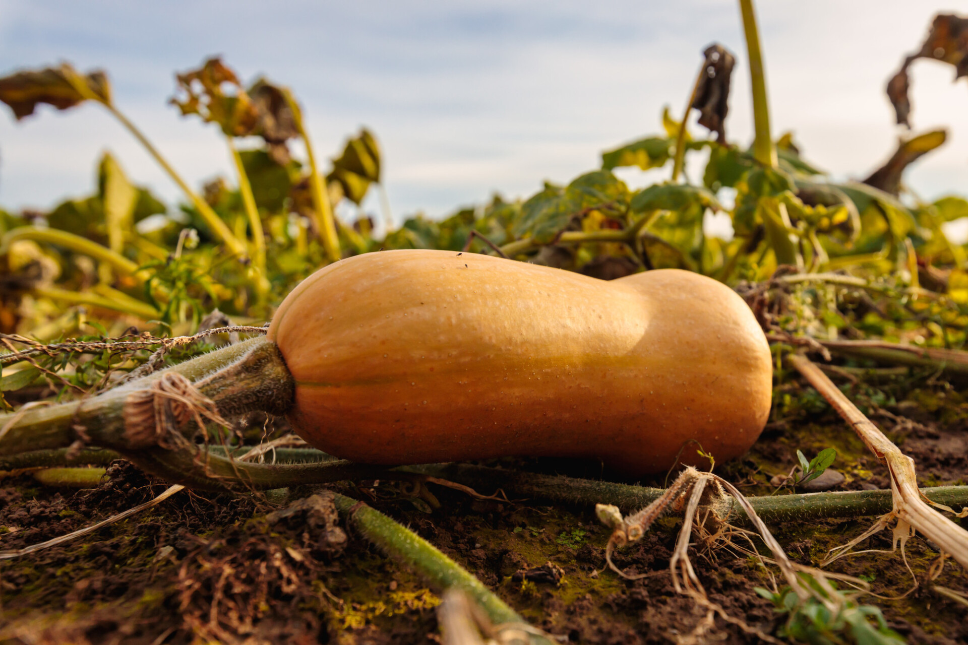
**Looking at this photo, what's the depth of the upright plant stalk @ (317, 188)?**
77.3 centimeters

**Compare the yellowing leaf @ (116, 201) with the curled dry leaf @ (714, 89): which one is closer to the camera?**
the curled dry leaf

**How far off is the butternut squash from whoever took this picture?**
37.3 centimeters

**What's the camera's distance to the spot at (476, 355)?**
36.5 centimeters

**What's the range from the camera to the spot at (463, 336)?**
36.5 centimeters

**Compared with the spot at (32, 272), is the spot at (757, 405) closer to the camera? Return a boolean.**
true

**Q: distance between the curled dry leaf @ (714, 89) and the butternut squash @ (520, 363)?**
31.1 centimeters

